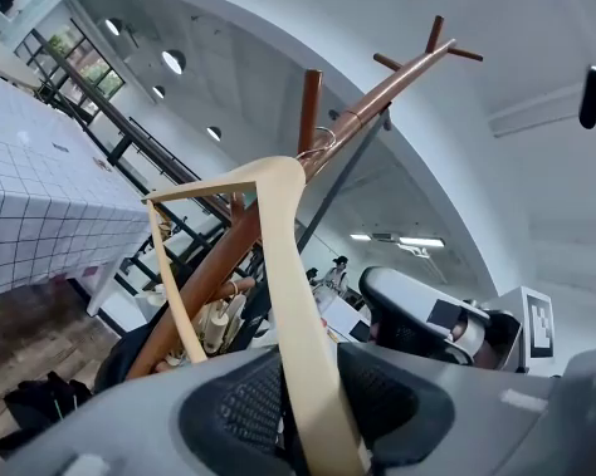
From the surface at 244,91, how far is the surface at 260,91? 23.4 inches.
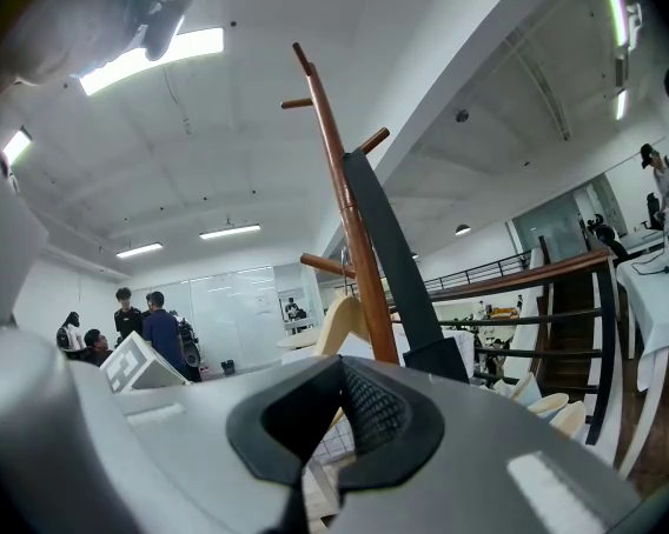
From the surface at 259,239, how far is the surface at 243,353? 112.5 inches.
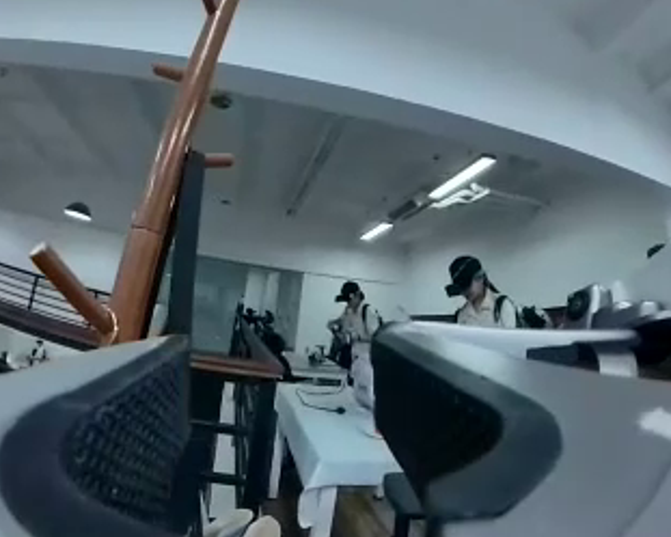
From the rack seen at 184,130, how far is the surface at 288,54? 49.8 inches.
